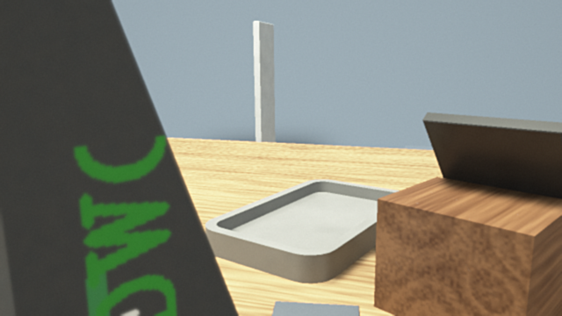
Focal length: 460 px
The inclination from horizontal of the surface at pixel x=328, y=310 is 0 degrees.
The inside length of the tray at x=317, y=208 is 157 millimetres.
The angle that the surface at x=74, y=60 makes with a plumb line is 0 degrees.
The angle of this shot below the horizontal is 12 degrees.
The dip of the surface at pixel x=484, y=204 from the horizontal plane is 0 degrees.
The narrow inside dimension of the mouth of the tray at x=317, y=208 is 91 millimetres.
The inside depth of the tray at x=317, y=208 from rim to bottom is 11 millimetres.
